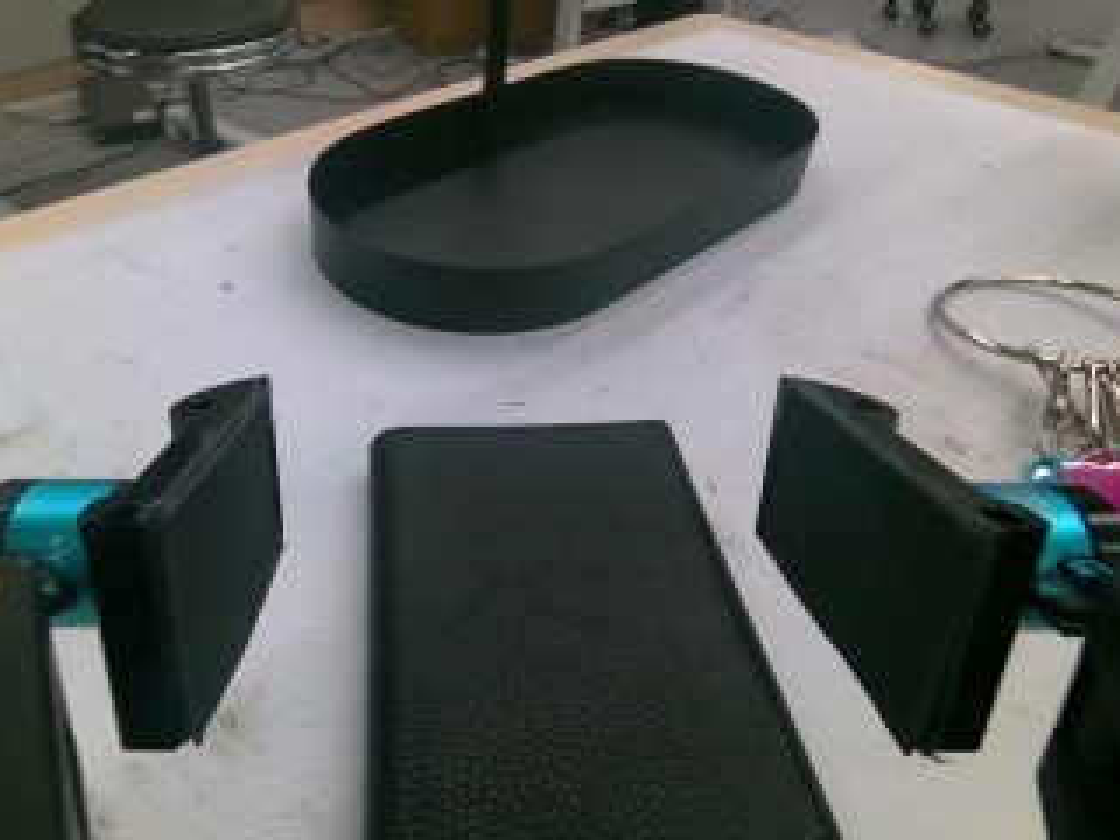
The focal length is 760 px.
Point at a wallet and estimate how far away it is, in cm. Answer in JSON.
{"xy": [582, 715], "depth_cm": 16.5}
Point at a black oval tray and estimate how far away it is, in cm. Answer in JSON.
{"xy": [519, 201], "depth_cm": 39.0}
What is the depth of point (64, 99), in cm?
220.3
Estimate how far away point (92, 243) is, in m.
0.352
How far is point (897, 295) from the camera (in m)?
0.330
